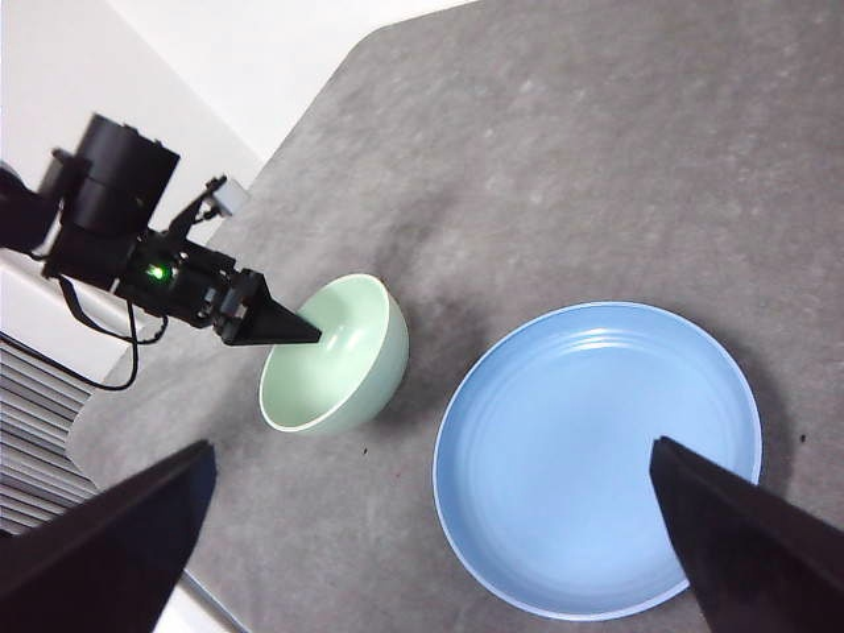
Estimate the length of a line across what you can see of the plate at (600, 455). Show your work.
Actual size ≈ 19.6 cm
Opposite edges: (498, 597), (686, 319)
Size in pixels = √((686 - 498)² + (597 - 319)²) = 336 px
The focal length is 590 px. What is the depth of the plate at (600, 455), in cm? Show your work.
Distance from the camera = focal length × actual size / size in pixels = 590 × 19.6 / 336 = 34.4 cm
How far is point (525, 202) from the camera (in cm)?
54.2
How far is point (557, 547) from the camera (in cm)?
34.9
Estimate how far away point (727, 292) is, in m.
0.39
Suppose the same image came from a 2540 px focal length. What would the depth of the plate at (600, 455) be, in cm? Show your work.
Distance from the camera = focal length × actual size / size in pixels = 2540 × 19.6 / 336 = 148.2 cm
